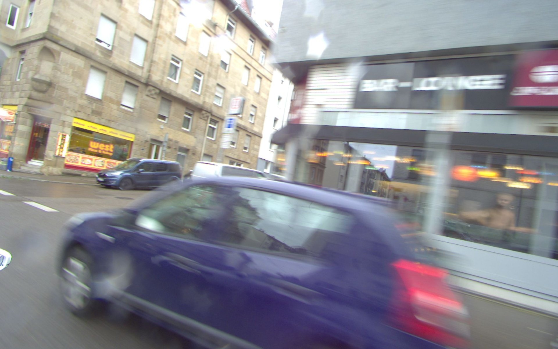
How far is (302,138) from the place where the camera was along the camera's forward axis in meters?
6.91

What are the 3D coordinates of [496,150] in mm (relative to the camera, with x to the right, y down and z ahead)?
(3763, -539, 4999)

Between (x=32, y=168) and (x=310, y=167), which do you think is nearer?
(x=310, y=167)

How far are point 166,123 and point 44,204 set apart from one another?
51.0ft

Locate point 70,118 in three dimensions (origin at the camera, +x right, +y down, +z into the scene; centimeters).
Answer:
(-1234, -361, 1690)

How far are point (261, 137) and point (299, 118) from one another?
85.2 feet

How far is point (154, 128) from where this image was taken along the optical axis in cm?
2166

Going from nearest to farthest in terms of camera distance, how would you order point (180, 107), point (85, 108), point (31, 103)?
point (31, 103)
point (85, 108)
point (180, 107)

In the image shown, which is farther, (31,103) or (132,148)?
(132,148)

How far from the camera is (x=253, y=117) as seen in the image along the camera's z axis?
1266 inches

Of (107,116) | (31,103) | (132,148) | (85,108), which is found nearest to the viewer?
(31,103)

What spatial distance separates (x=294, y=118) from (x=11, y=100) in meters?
18.8

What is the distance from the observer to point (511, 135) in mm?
4731

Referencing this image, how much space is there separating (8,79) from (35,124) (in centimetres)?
416

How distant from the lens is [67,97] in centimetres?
1664

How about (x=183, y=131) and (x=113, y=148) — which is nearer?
(x=113, y=148)

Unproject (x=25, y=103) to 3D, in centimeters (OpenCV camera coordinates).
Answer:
(-1417, -420, 1593)

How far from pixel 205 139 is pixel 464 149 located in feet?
76.5

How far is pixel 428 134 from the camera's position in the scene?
5.38 meters

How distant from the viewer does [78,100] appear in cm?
1714

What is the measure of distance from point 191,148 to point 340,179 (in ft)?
59.6

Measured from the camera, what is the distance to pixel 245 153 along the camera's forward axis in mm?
31254

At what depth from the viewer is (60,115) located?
1643cm
